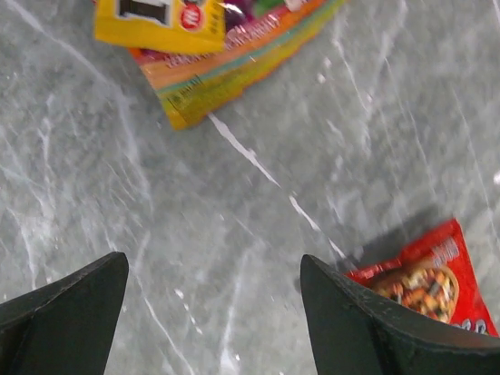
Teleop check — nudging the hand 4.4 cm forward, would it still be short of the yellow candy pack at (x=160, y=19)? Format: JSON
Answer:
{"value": true}
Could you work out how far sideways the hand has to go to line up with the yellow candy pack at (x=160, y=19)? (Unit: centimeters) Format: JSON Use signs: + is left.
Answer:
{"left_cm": 3.6}
